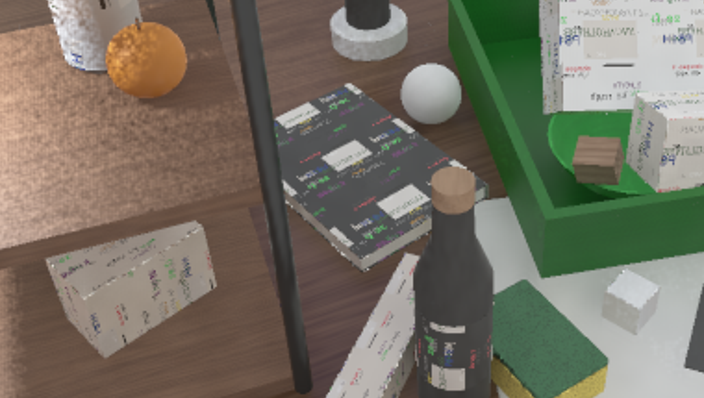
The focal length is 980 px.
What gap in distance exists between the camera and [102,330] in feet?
2.717

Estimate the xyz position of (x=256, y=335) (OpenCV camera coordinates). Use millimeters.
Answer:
(-81, 117, 853)

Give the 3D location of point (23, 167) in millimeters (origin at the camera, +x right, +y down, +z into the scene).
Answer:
(-233, -23, 710)

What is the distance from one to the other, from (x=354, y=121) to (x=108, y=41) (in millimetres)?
352

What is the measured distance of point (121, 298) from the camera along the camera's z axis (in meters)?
0.824

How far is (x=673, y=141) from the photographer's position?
84.2cm

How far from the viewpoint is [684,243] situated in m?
0.895

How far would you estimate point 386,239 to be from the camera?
3.034ft

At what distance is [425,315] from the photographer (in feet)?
2.373

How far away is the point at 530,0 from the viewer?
3.782ft

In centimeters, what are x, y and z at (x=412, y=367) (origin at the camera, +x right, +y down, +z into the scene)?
(5.2, 14.2, 83.5)

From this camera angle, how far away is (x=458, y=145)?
105.1 centimetres

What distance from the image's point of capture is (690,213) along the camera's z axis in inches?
34.24
